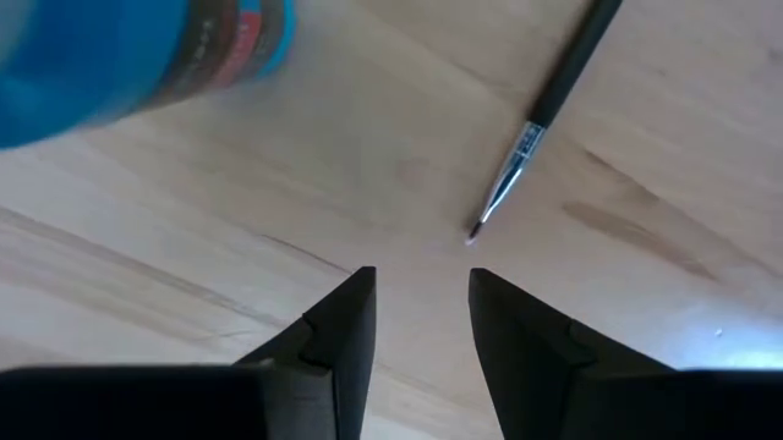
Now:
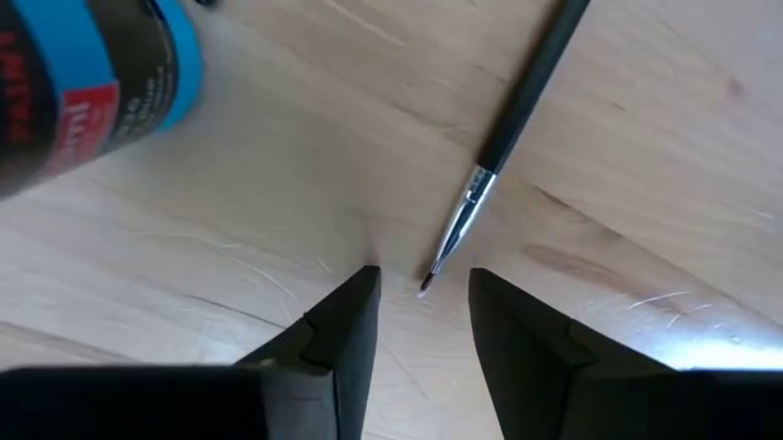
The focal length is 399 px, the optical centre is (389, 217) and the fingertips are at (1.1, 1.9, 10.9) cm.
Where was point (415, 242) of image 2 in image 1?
[465, 194]
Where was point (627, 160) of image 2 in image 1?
[666, 124]
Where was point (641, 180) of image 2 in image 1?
[679, 144]
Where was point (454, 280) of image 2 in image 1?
[500, 230]
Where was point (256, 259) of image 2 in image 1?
[328, 205]
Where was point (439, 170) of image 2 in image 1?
[492, 126]
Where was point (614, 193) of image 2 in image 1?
[653, 156]
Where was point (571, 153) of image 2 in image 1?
[616, 115]
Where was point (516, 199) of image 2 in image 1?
[562, 156]
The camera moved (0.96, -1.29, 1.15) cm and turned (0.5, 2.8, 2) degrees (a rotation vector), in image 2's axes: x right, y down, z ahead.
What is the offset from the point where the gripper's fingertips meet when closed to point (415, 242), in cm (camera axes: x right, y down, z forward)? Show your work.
Same point in image 1: (465, 194)
Lens distortion: small
Corrected for the turn = (465, 194) rotated by (-0.5, -2.8, -2) degrees = (444, 195)
Parallax in y = 195 - 242 = -47 px
Pixels from centre = 195 - 217 = -22 px
Depth = (focal length × move down - pixels from centre × move ahead) / parallax = (399 × (-1.29) - (-22) × 1.15) / (-47) = (-514.71 - (-25.3)) / (-47) = -489.41 / (-47) = 10.4 cm
Right of the camera = (x - centre x) × depth / focal length = (415 - 389) × 10.4 / 399 = 0.7 cm
Down from the camera = (y - centre y) × depth / focal length = (242 - 217) × 10.4 / 399 = 0.7 cm
From the fingertips = (right, down, depth) - fingertips = (0.7, 0.7, 10.4) - (1.1, 1.9, 10.9) = (-0.4, -1.2, -0.5) cm
Would closing now pinch that exact spot? maybe
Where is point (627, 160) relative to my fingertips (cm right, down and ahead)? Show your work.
Same point in image 1: (666, 124)
Lens distortion: small
Corrected for the turn = (666, 124) rotated by (-0.5, -2.8, -2) degrees = (634, 122)
Parallax in y = 122 - 160 = -38 px
Pixels from centre = 122 - 217 = -95 px
Depth = (focal length × move down - pixels from centre × move ahead) / parallax = (399 × (-1.29) - (-95) × 1.15) / (-38) = (-514.71 - (-109.25)) / (-38) = -405.46 / (-38) = 10.7 cm
Right of the camera = (x - centre x) × depth / focal length = (627 - 389) × 10.7 / 399 = 6.4 cm
Down from the camera = (y - centre y) × depth / focal length = (160 - 217) × 10.7 / 399 = -1.5 cm
From the fingertips = (right, down, depth) - fingertips = (6.4, -1.5, 10.7) - (1.1, 1.9, 10.9) = (5.3, -3.4, -0.2) cm
Would closing now pinch that exact spot? no
